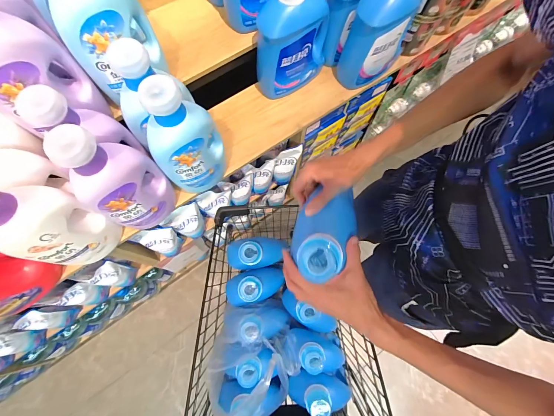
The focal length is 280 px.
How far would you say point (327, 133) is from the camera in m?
0.92

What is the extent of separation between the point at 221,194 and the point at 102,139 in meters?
0.40

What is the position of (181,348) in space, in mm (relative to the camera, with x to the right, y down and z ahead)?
(-428, 629, 1238)

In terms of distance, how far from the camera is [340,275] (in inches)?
14.84

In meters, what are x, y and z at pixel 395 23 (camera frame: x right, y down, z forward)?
(0.272, -0.424, 0.634)

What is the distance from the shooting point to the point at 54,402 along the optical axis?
1.22 meters

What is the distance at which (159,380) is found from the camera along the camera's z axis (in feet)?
4.11

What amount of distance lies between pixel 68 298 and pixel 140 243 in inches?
9.86

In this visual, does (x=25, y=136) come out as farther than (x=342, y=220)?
Yes

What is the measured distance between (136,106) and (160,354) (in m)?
1.20

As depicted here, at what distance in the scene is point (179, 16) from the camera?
71.2 cm

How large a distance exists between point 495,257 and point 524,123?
0.14 metres

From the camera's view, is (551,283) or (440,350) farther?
(440,350)

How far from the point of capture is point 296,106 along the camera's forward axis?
30.91 inches

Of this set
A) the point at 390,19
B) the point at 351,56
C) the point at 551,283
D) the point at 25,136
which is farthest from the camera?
the point at 351,56

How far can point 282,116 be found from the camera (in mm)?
779

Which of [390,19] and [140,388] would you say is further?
[140,388]

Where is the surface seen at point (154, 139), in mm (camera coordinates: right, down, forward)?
(-222, -124, 502)

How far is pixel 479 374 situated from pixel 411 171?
0.29m

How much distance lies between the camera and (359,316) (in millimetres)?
366

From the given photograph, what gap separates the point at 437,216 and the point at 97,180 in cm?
54.1

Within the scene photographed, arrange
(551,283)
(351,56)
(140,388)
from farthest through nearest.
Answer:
(140,388) > (351,56) > (551,283)

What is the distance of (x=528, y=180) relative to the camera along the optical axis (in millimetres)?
247
